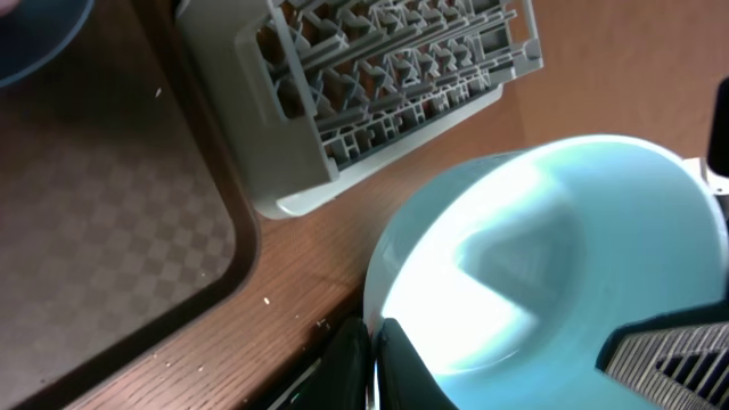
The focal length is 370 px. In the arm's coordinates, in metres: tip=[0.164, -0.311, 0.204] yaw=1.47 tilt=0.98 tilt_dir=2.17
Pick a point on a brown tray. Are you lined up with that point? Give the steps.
Brown tray: at (130, 234)
Spot straight below the gripper: (118, 279)
Offset right in the image ~ 0.005 m
Offset up in the image ~ 0.030 m
Image right, in the arm's axes = (cos(yaw), sin(yaw)) = (cos(1.47), sin(1.47)) = (0.101, 0.995)
Image up, in the arm's axes = (-sin(yaw), cos(yaw)) = (-0.995, 0.101)
Move = offset right * image right + offset up * image up = 0.005 * (0.101, 0.995) + 0.030 * (-0.995, 0.101) = (-0.029, 0.008) m
Target = tip + move = (0.164, -0.311) + (-0.029, 0.008) = (0.135, -0.303) m
Distance to move = sqrt((-0.029)**2 + 0.008**2) = 0.030 m
Lined up (within 0.02 m)? 0.030 >= 0.02, so no
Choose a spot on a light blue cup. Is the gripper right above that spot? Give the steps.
Light blue cup: at (558, 243)
Spot straight below the gripper: (118, 279)
Offset right in the image ~ 0.090 m
Offset up in the image ~ 0.025 m
Image right, in the arm's axes = (cos(yaw), sin(yaw)) = (cos(1.47), sin(1.47)) = (0.101, 0.995)
Image up, in the arm's axes = (-sin(yaw), cos(yaw)) = (-0.995, 0.101)
Move = offset right * image right + offset up * image up = 0.090 * (0.101, 0.995) + 0.025 * (-0.995, 0.101) = (-0.016, 0.092) m
Target = tip + move = (0.164, -0.311) + (-0.016, 0.092) = (0.148, -0.219) m
Distance to move = sqrt((-0.016)**2 + 0.092**2) = 0.093 m
Lined up (within 0.02 m)? 0.093 >= 0.02, so no
